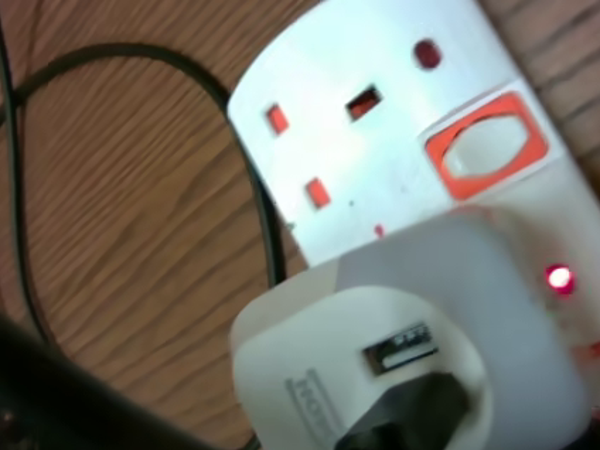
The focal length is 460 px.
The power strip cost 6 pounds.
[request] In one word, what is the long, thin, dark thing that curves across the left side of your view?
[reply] Cable
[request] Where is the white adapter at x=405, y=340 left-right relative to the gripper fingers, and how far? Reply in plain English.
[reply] That's 0.6 in right.
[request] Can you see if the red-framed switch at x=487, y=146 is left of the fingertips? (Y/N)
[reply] N
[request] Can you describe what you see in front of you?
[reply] I see a white power strip with a pale adapter plugged into it, and something black is plugged into the adapter. One socket on the strip is empty, and a small red indicator is glowing. A dark cable curves across the brown surface beside it.
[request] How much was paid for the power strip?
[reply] 6 pounds
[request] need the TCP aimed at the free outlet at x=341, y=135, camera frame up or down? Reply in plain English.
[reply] That's a move up.
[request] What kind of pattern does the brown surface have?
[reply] Wood grain lines
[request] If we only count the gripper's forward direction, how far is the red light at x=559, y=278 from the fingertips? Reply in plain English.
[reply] Roughly 0.4 in.
